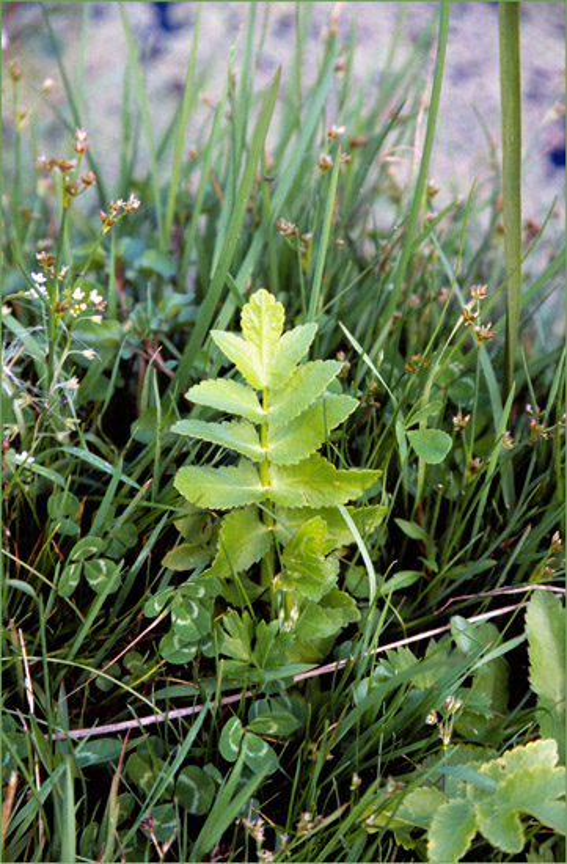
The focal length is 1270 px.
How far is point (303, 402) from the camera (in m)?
0.505
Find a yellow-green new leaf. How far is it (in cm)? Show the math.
Pixel: (332, 523)
Endpoints: (275, 527), (382, 520)
Size in the image = sqrt((382 - 275)**2 + (527 - 520)**2) = 107 px
Real size ~ 4.4 cm
Distance from the camera = focal length * real size / size in the image = 1270 * 4.4 / 107 = 52.2 cm
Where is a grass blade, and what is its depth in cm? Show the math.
Pixel: (228, 242)
Endpoints: (178, 390), (278, 69)
Size in the image = sqrt((278 - 178)**2 + (390 - 69)**2) = 336 px
Real size ~ 14.7 cm
Distance from the camera = focal length * real size / size in the image = 1270 * 14.7 / 336 = 55.6 cm
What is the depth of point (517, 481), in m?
0.597
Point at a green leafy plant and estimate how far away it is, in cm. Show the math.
Pixel: (277, 484)
Endpoints: (261, 289), (289, 654)
Size in the image = sqrt((289 - 261)**2 + (654 - 289)**2) = 366 px
Real size ~ 14.6 cm
Distance from the camera = focal length * real size / size in the image = 1270 * 14.6 / 366 = 50.7 cm
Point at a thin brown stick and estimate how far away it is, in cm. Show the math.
Pixel: (250, 693)
Endpoints: (52, 735), (533, 585)
Size in the image = sqrt((533 - 52)**2 + (735 - 585)**2) = 504 px
Real size ~ 19.8 cm
Distance from the camera = focal length * real size / size in the image = 1270 * 19.8 / 504 = 49.9 cm
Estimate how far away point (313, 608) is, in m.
0.507
